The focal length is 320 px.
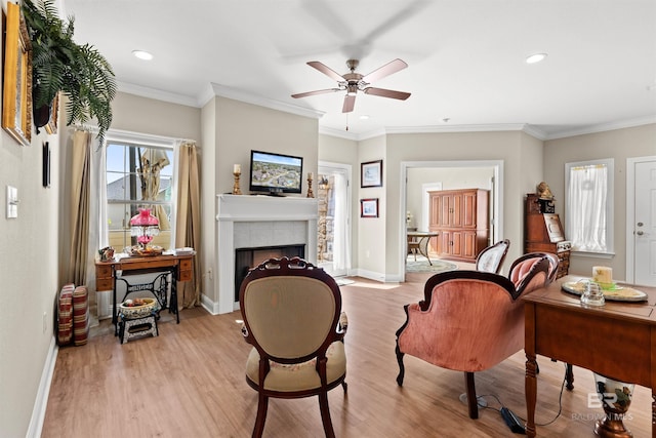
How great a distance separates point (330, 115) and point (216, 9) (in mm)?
2886

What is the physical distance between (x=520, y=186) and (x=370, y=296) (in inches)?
130

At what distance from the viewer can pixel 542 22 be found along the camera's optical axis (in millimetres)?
2654

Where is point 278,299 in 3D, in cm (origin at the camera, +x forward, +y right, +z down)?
(158, -24, 39)

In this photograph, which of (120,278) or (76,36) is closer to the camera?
(76,36)

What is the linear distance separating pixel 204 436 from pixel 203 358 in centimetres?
106

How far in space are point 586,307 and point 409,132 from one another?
4.70 meters

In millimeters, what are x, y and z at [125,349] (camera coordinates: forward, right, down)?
(2994, -1892, 1217)

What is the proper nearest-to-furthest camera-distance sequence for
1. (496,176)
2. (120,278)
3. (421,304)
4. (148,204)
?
1. (421,304)
2. (120,278)
3. (148,204)
4. (496,176)

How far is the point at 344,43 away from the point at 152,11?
162cm

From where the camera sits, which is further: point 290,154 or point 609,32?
point 290,154

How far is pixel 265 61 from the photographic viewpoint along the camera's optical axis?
335 cm

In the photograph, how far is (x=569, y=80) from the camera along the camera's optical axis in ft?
12.4

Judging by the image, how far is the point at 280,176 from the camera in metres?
4.53

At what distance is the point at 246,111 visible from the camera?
4285 millimetres

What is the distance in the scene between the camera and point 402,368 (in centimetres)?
241

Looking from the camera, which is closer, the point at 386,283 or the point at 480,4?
the point at 480,4

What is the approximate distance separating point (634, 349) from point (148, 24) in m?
3.90

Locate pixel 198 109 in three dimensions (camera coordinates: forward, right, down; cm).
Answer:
(445, -180, -152)

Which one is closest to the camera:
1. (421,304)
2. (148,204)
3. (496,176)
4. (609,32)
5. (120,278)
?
(421,304)

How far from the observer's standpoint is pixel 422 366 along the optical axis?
2701mm

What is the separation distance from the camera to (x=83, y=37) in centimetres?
292

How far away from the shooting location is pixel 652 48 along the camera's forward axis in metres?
3.04
